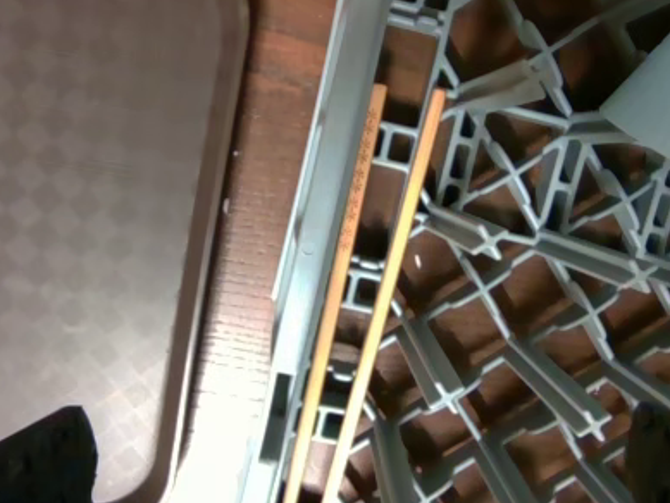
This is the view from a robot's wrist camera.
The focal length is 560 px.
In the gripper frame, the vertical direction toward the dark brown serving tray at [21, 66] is up.
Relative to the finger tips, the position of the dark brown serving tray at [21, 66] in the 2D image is higher.
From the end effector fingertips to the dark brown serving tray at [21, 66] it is 24.2cm.
